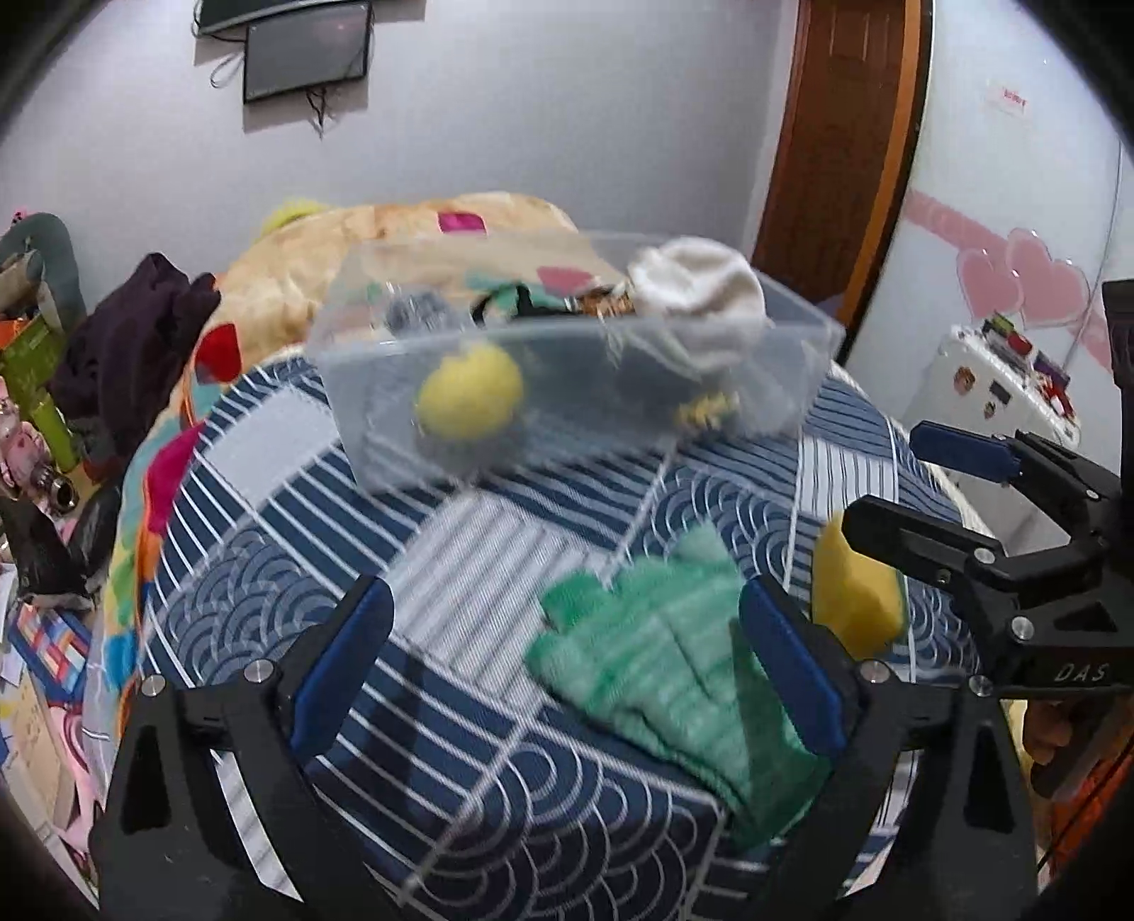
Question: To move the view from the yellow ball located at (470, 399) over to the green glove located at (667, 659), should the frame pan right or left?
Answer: Right

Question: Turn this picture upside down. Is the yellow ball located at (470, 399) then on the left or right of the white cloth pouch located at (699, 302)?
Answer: Right

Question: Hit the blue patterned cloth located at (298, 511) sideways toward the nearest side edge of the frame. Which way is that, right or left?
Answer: Left

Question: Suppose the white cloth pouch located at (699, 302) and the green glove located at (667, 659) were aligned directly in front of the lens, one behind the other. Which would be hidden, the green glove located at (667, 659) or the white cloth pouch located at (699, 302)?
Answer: The white cloth pouch

